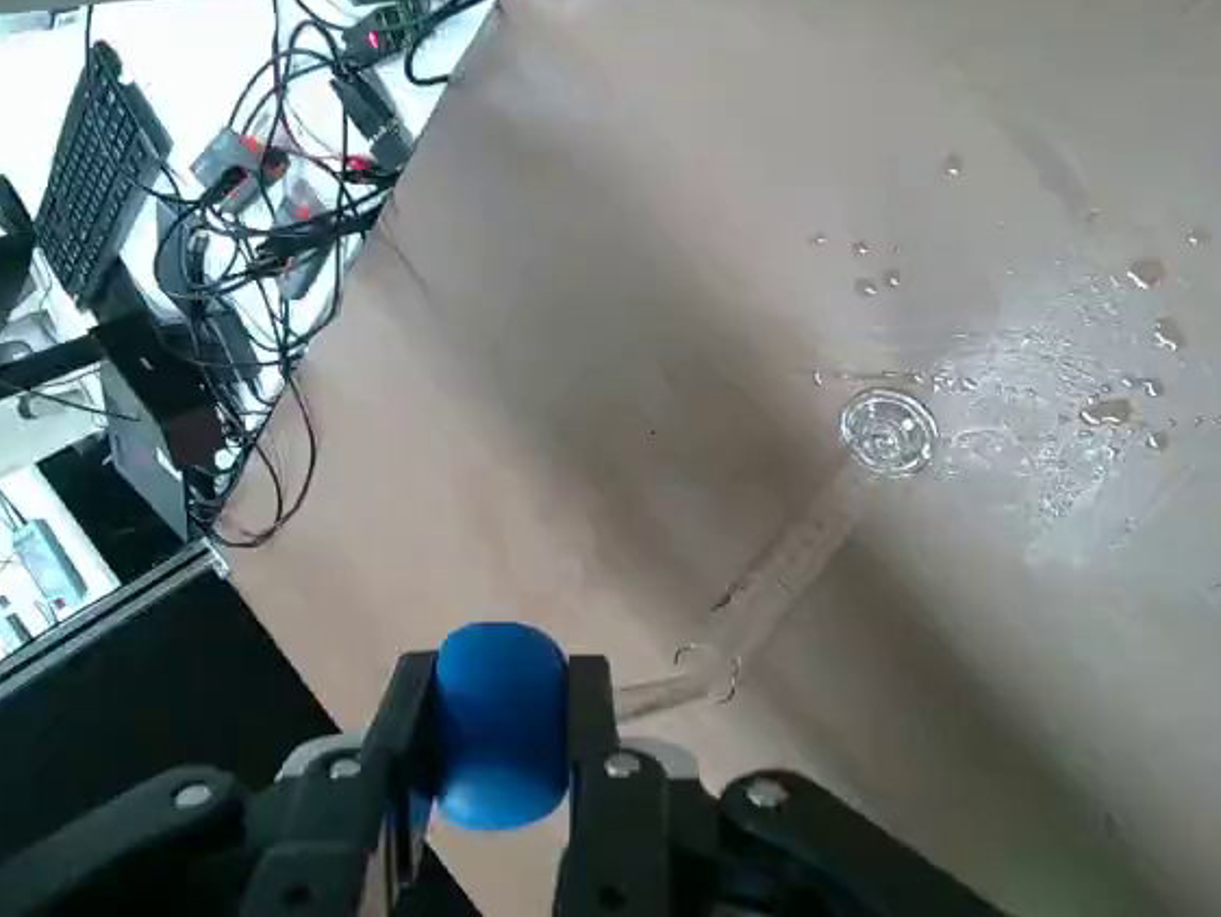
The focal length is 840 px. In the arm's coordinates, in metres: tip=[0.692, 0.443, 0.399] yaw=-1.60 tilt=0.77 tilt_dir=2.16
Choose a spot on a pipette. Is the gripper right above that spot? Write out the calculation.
Pipette: at (502, 763)
Spot straight below the gripper: (1020, 190)
Error right in the picture: about 0.016 m, ignoring height (the point only appears left of the landing spot because of the viewpoint)
Error up in the picture: about 0.011 m, ignoring height (the point only appears below the landing spot because of the viewpoint)
Picture right, in the arm's axes = (cos(yaw), sin(yaw)) = (cos(-1.60), sin(-1.60)) = (-0.029, -1.000)
Picture up, in the arm's axes = (-sin(yaw), cos(yaw)) = (1.000, -0.029)
Move = error right * picture right + error up * picture up = 0.016 * (-0.029, -1.000) + 0.011 * (1.000, -0.029) = (0.011, -0.016) m
Goal = tip + move = (0.692, 0.443) + (0.011, -0.016) = (0.703, 0.427) m
Length of the move = sqrt(0.011^2 + (-0.016)^2) = 0.019 m
Lined up (within 0.02 m)? 0.019 < 0.02, so yes
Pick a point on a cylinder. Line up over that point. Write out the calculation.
Cylinder: at (887, 433)
Spot straight below the gripper: (1020, 190)
Error right in the picture: about -0.038 m
Error up in the picture: about -0.162 m
Picture right, in the arm's axes = (cos(yaw), sin(yaw)) = (cos(-1.60), sin(-1.60)) = (-0.029, -1.000)
Picture up, in the arm's axes = (-sin(yaw), cos(yaw)) = (1.000, -0.029)
Move = error right * picture right + error up * picture up = -0.038 * (-0.029, -1.000) + (-0.162) * (1.000, -0.029) = (-0.161, 0.043) m
Goal = tip + move = (0.692, 0.443) + (-0.161, 0.043) = (0.531, 0.486) m
Length of the move = sqrt((-0.161)^2 + 0.043^2) = 0.167 m
Already lined up (within 0.02 m)? 0.167 >= 0.02, so no
